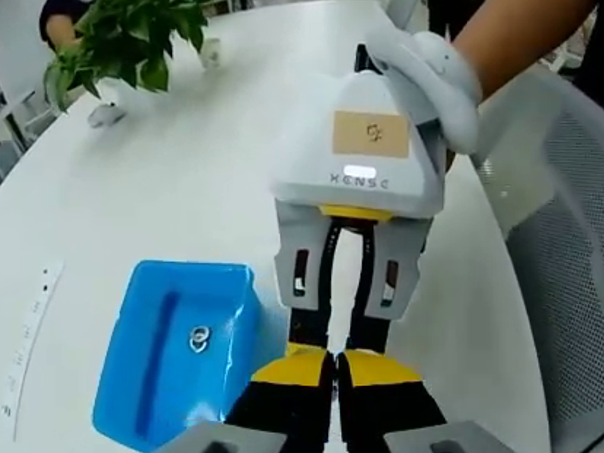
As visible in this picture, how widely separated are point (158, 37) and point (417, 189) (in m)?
0.560

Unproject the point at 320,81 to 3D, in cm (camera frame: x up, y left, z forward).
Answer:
(5.5, -0.6, 10.7)

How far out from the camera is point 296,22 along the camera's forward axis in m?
0.992

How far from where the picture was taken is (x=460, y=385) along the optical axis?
0.202 meters

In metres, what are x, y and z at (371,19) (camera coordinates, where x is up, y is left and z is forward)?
(0.774, -0.243, 0.945)

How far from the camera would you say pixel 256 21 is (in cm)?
111.4

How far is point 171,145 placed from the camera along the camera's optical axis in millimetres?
493

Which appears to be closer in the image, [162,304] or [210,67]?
[162,304]

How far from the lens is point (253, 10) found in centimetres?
135.8

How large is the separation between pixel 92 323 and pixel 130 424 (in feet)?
0.445

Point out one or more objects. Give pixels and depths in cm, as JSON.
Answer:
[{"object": "blue container", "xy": [159, 377], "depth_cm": 23.9}]

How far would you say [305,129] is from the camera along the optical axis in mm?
104

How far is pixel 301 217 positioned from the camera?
166 millimetres

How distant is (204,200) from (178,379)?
0.739 ft

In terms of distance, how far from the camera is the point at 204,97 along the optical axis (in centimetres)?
60.6

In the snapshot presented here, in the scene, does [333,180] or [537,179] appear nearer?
[333,180]

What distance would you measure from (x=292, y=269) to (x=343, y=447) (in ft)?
0.489
